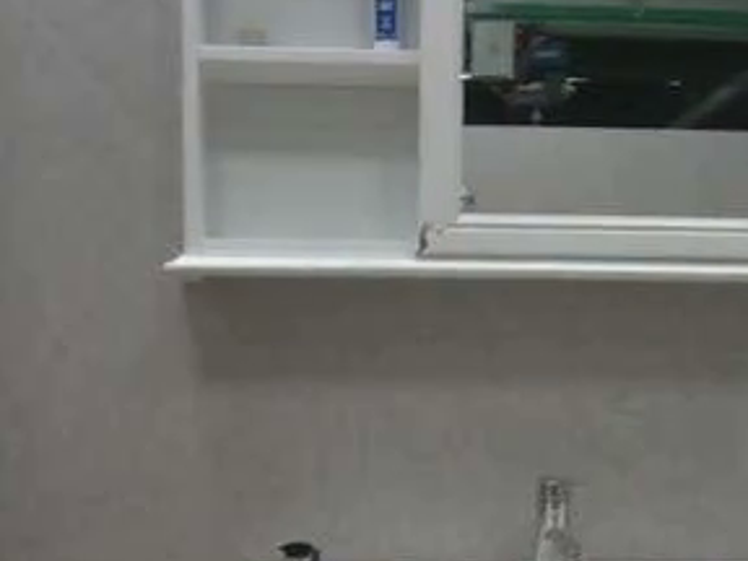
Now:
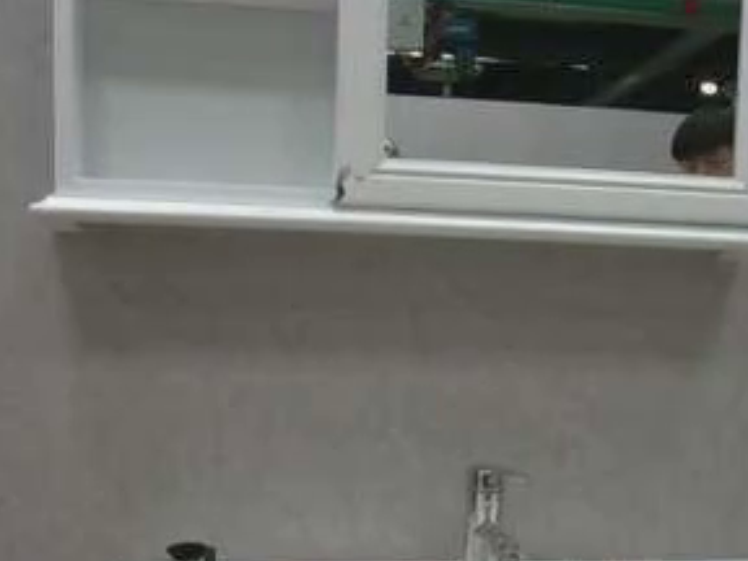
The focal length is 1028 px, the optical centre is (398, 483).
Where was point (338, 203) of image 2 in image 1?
[421, 254]
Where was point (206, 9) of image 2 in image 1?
[308, 90]
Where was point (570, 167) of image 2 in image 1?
[625, 214]
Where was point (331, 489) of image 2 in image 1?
[419, 499]
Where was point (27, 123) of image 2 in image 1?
[159, 192]
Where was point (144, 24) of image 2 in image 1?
[256, 106]
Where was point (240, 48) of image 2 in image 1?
[337, 122]
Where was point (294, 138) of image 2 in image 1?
[384, 197]
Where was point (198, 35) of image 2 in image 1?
[301, 112]
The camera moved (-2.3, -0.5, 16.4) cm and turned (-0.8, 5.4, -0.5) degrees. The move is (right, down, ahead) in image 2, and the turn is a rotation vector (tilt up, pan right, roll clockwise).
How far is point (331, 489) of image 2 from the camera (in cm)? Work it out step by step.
Match in image 1: (419, 499)
Lens distortion: small
With the camera's turn undone = (419, 499) rotated by (0.8, -5.4, 0.5) degrees = (322, 484)
Parallax in x = 322 − 331 = -9 px, too small to triangulate
Estimated depth ≈ 116.4 cm
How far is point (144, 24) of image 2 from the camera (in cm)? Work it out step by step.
Match in image 1: (256, 106)
Lens distortion: small
With the camera's turn undone = (256, 106) rotated by (0.8, -5.4, 0.5) degrees = (158, 81)
Parallax in y = 81 − 24 = 57 px
Pixels from centre = 81 − 483 = -402 px
Depth = (focal length × move down − pixels from centre × move ahead) / parallax = (1028 × (-0.5) − (-402) × 16.4) / 57 = (-514 − (-6592.8)) / 57 = 6078.8 / 57 = 106.6 cm
